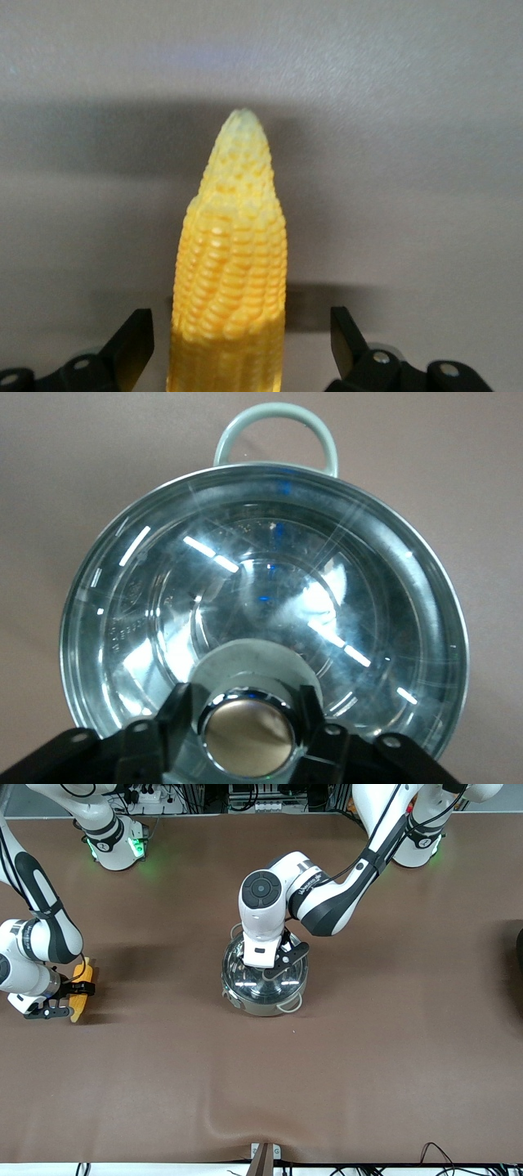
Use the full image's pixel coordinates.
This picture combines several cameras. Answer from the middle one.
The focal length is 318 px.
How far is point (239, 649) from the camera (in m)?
0.161
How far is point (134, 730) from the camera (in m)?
0.112
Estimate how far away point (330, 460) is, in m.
0.177
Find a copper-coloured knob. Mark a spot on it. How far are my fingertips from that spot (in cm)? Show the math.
Where the fingertips would meet: at (243, 710), depth: about 16.4 cm
Copper-coloured knob: at (244, 739), depth: about 13.5 cm
Forward = object depth - fingertip depth = 13.5 - 16.4 = -2.9 cm
Right of the fingertips: about 0.2 cm
Down from the fingertips: about 0.1 cm
Total distance = sqrt(forward^2 + right^2 + down^2) = sqrt((-2.9)^2 + 0.2^2 + 0.1^2) = 2.9 cm
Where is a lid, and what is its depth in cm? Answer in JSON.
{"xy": [270, 588], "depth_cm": 24.4}
